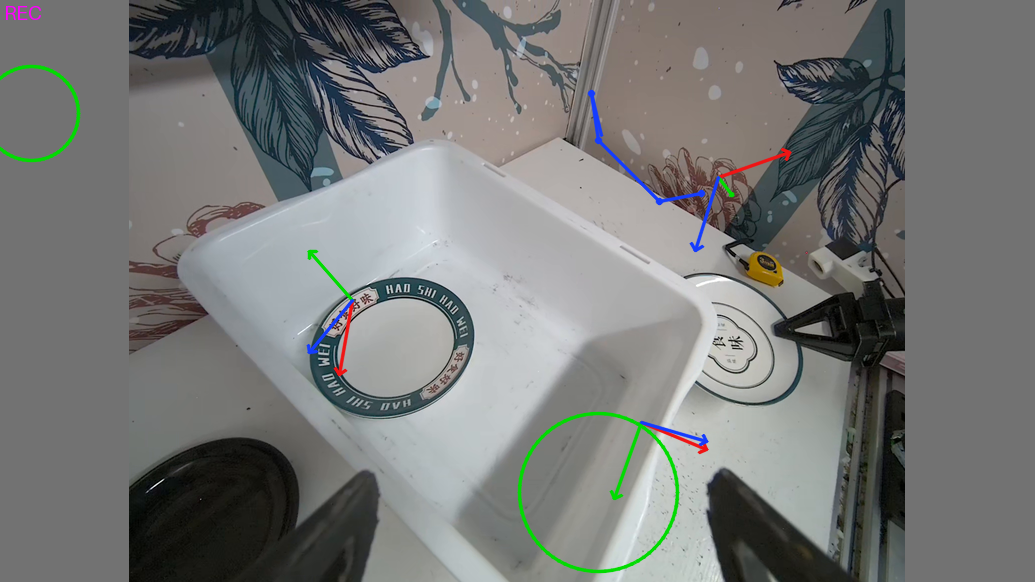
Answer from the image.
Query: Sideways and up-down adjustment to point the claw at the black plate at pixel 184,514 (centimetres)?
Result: 31.0 cm to the left; 20.6 cm down
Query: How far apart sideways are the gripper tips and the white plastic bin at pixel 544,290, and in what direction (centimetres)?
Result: 1.0 cm to the right
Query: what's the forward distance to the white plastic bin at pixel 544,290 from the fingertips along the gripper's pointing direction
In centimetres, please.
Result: ~36.9 cm
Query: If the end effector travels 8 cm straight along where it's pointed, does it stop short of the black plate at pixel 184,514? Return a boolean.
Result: True
